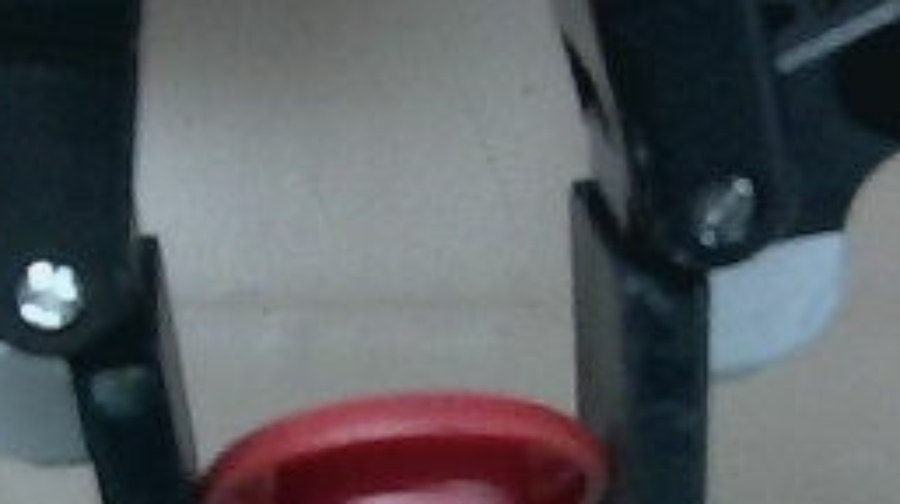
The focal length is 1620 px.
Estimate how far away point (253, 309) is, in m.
0.470
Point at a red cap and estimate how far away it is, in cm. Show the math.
Location: (341, 474)
Endpoints: (205, 493), (601, 445)
Size in pixels = sqrt((601 - 205)^2 + (493 - 445)^2) = 399 px
True size ≈ 3.8 cm
Depth = focal length * true size / size in pixels = 1620 * 3.8 / 399 = 15.4 cm
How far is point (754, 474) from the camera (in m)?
0.461
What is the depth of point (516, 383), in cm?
46.6
